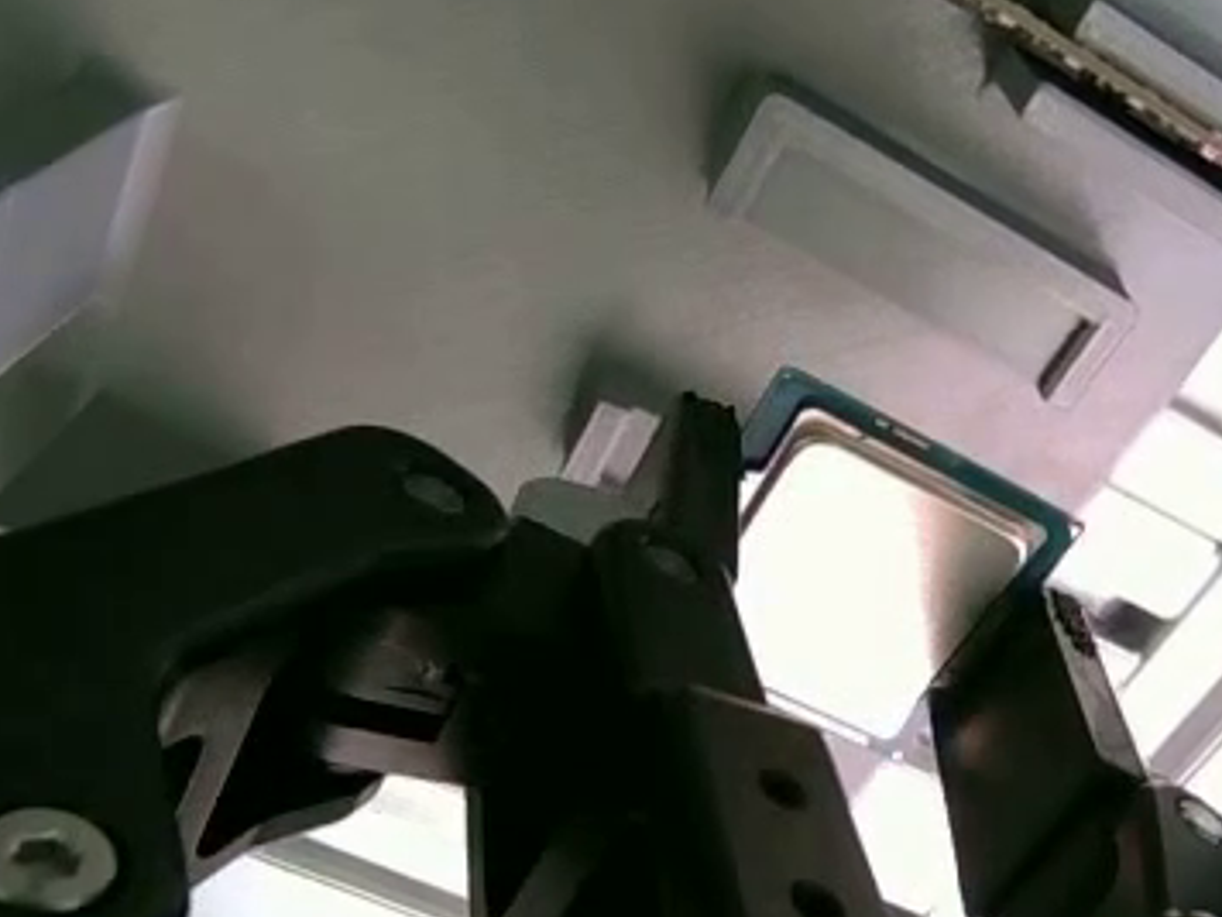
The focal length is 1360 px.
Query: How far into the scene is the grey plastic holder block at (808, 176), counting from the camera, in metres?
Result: roughly 0.174 metres
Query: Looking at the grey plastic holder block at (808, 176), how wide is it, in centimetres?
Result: roughly 1.7 centimetres
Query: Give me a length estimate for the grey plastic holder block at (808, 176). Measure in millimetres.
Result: roughly 58 millimetres
